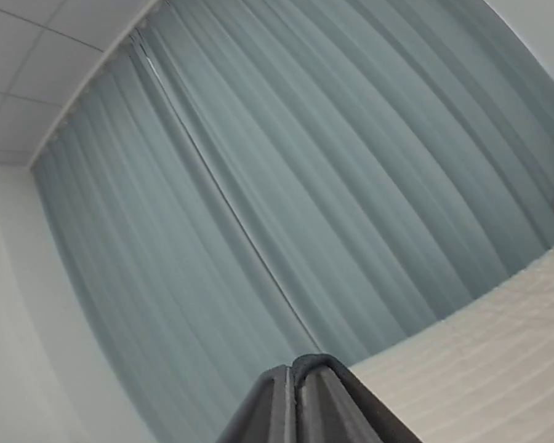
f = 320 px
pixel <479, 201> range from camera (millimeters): 1291
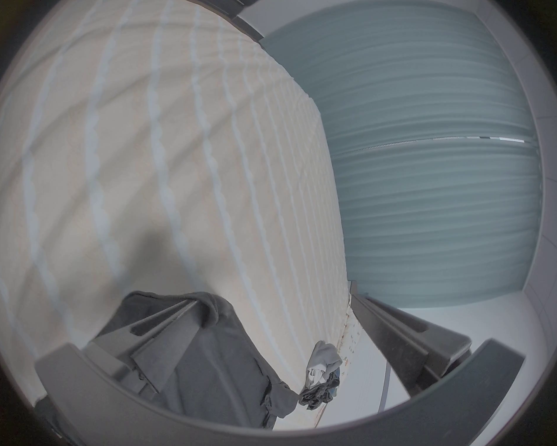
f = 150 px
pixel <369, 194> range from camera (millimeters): 1199
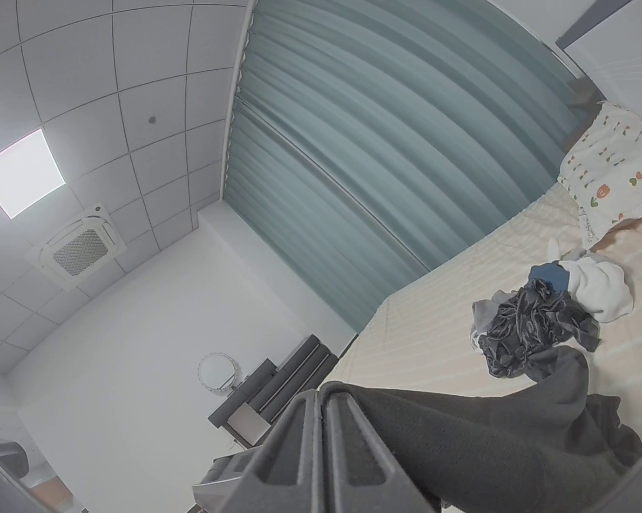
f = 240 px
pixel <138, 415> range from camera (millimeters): 2146
